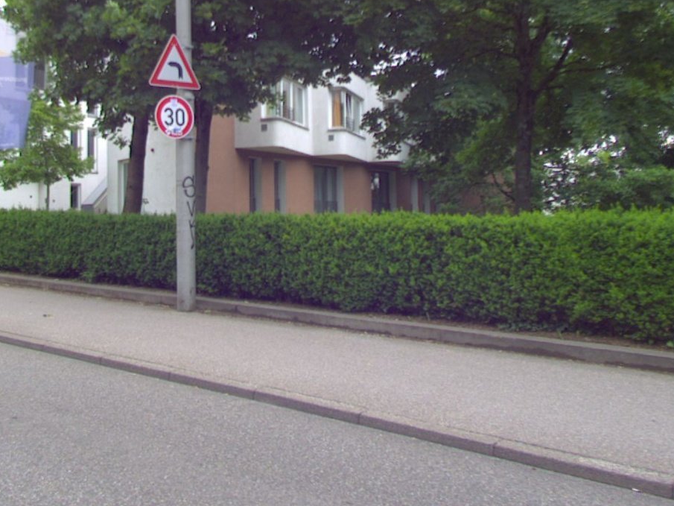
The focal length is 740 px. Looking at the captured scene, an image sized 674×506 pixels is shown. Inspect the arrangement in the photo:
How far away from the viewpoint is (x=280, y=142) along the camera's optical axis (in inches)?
1037

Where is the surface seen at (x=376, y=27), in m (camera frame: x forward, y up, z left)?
(12.01, 3.54, -0.62)

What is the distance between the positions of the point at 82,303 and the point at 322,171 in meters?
21.8

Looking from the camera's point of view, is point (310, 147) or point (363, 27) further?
point (310, 147)

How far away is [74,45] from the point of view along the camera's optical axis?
38.7ft

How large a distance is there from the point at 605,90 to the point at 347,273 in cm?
619

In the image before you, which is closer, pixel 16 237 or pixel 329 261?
pixel 329 261

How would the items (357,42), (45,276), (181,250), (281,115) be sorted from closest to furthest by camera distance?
1. (181,250)
2. (357,42)
3. (45,276)
4. (281,115)

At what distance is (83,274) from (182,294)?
270 centimetres

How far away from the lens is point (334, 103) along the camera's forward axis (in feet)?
99.0

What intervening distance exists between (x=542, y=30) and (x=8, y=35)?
15099mm

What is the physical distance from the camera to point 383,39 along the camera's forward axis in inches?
480

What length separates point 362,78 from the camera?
497 inches

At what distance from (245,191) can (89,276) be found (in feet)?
48.4

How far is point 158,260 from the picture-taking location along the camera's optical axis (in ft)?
38.0

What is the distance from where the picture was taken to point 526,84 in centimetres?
1803

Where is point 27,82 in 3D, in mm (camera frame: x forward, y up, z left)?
(20912, 4953, 9278)

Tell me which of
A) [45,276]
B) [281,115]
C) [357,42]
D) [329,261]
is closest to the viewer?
[329,261]

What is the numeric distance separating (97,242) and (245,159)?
1505 cm

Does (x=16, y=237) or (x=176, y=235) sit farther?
(x=16, y=237)

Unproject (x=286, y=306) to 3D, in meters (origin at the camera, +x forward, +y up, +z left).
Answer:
(10.29, -0.71, 0.72)

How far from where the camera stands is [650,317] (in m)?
7.79

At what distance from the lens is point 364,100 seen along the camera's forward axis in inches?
1297
